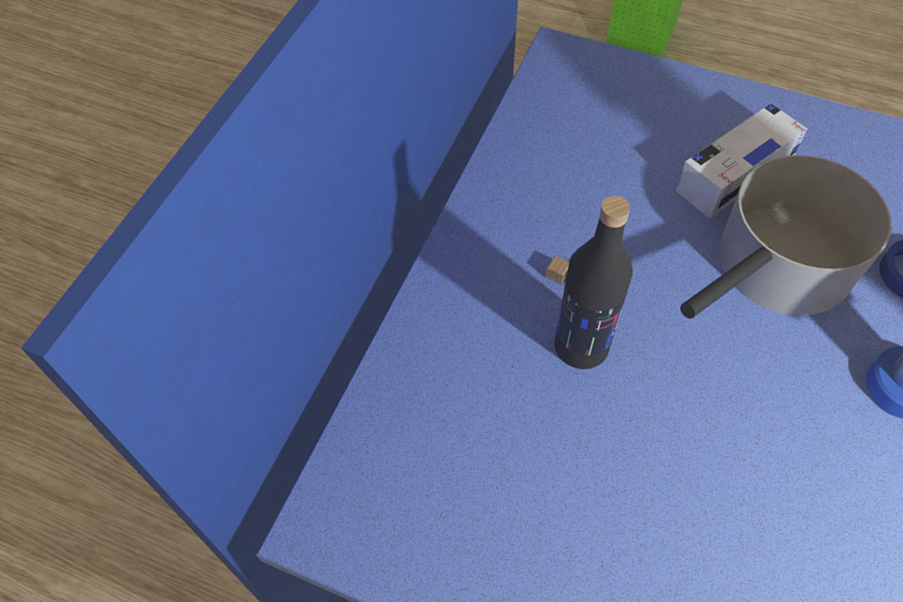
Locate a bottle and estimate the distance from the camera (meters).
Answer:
(595,290), 0.947 meters

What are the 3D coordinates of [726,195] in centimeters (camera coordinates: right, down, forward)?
(41.0, -15.7, 121.4)

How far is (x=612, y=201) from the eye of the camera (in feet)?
2.871

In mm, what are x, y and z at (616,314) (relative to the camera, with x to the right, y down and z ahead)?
(204, 16, 1002)

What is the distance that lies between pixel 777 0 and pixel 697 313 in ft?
7.380

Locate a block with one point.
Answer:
(557, 270)

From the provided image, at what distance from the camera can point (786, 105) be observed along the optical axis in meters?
1.368

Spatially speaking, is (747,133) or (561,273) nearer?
(561,273)

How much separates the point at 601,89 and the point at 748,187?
1.132ft

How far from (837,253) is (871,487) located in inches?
14.09

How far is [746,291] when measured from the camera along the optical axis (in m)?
1.155

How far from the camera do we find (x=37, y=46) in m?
2.729

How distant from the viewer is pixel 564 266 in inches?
45.86

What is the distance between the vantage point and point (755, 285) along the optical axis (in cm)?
113.2

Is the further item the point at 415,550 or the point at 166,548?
the point at 166,548

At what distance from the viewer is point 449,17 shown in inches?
45.47

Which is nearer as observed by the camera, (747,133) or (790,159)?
(790,159)

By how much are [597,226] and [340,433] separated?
1.408 feet

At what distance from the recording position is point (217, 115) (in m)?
0.708
